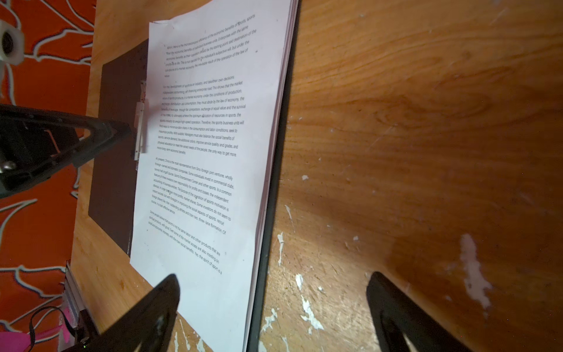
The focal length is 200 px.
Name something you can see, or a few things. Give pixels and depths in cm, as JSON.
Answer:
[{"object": "files", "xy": [207, 152], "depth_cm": 19.3}]

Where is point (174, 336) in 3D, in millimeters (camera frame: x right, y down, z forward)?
(-109, 171, 216)

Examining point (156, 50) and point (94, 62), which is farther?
point (94, 62)

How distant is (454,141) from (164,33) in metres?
0.325

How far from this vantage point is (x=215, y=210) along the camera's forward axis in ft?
0.594

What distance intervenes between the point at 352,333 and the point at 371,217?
0.206 feet

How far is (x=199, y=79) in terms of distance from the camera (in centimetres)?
20.9

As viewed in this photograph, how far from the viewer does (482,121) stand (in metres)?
0.087

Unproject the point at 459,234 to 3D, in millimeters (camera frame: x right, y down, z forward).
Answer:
(83, 27, 89)

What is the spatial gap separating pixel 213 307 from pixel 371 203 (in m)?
0.163

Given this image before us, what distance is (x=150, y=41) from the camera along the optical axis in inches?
11.17

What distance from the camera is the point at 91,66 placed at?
49.7 cm

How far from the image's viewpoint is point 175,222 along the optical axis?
221mm

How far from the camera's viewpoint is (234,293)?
0.164 metres

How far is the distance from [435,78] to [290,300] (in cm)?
14.9

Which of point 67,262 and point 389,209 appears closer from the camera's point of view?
point 389,209

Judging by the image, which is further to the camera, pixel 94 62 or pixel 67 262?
pixel 67 262

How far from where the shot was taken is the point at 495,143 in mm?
84
